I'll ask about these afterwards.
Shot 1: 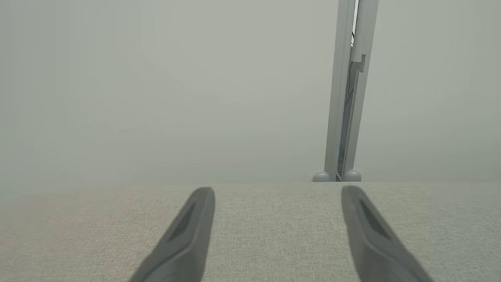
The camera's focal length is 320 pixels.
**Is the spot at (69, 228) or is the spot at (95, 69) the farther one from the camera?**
the spot at (95, 69)

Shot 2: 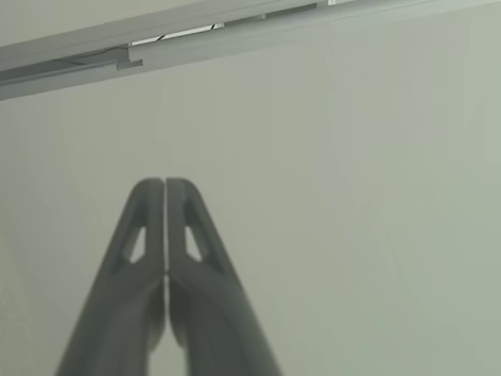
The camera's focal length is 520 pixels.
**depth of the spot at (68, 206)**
0.749 m

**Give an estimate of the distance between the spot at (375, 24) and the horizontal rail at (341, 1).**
0.058 m

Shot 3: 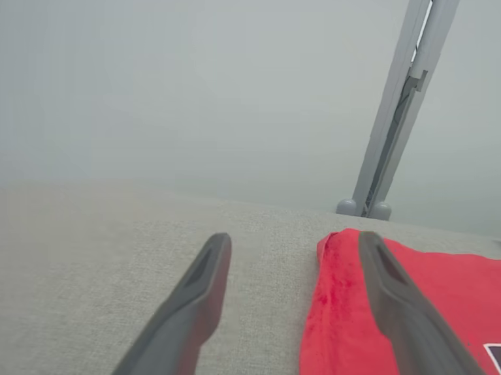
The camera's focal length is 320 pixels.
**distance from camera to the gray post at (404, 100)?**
0.557 m

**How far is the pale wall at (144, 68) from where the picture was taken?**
0.606 m

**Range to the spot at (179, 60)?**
0.589 m

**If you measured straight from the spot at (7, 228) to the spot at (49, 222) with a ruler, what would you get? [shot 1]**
0.046 m

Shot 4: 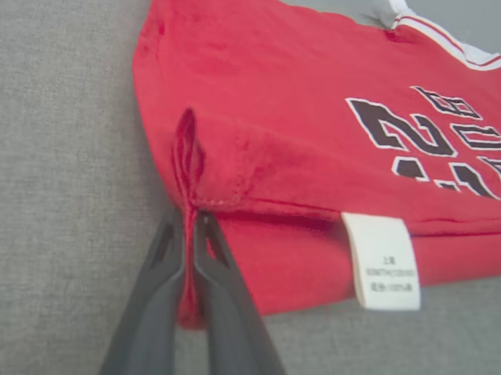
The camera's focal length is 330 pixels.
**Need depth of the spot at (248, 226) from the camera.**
0.132 m

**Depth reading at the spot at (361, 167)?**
0.155 m

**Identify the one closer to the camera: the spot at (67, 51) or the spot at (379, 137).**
the spot at (67, 51)

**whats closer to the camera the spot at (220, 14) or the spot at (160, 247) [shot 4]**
the spot at (160, 247)

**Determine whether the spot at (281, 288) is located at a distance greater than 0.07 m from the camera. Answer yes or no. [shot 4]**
yes

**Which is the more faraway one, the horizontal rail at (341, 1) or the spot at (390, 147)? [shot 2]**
the spot at (390, 147)

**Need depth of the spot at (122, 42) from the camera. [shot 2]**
0.646 m

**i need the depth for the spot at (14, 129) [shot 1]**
0.758 m

